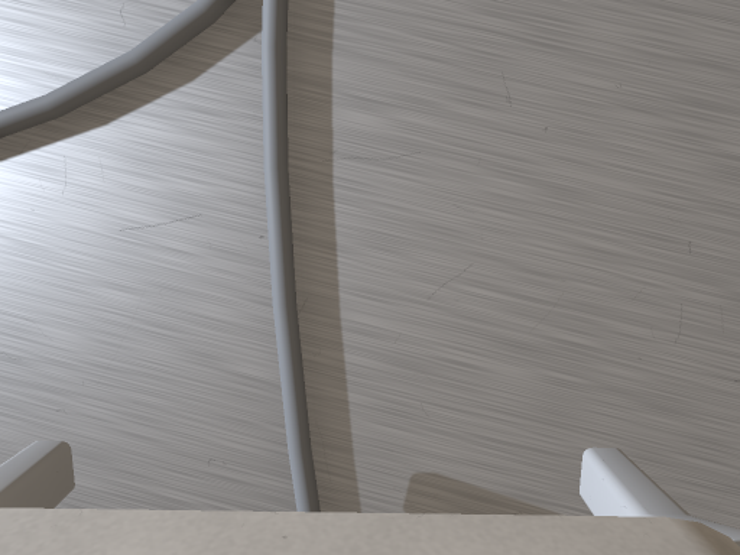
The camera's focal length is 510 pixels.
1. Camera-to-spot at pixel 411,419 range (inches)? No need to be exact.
~6 in
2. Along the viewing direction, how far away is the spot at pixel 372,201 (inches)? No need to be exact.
~5 in
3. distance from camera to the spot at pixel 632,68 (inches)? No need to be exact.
~5 in
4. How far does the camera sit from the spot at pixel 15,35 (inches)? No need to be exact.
~6 in
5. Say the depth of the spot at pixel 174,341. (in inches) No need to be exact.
~6 in
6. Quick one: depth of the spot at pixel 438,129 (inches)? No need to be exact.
~5 in
